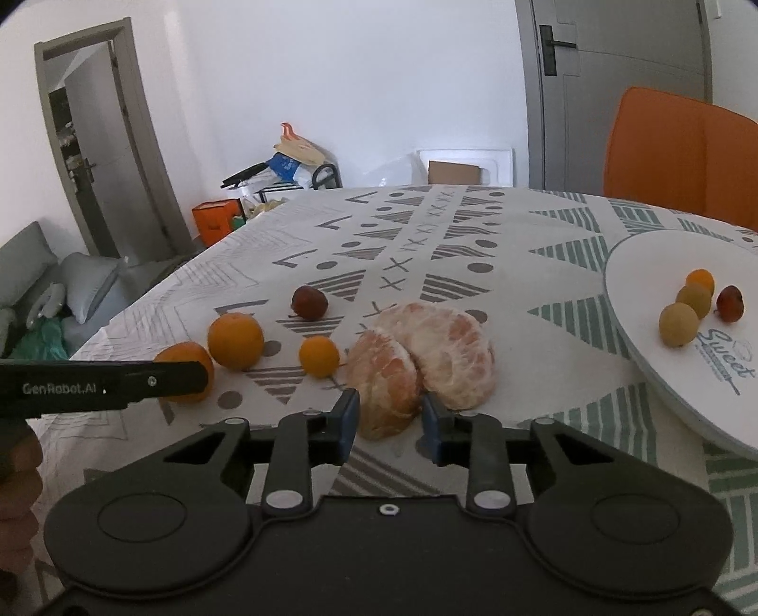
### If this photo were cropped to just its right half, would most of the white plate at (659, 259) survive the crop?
yes

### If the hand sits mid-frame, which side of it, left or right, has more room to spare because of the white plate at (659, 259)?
left

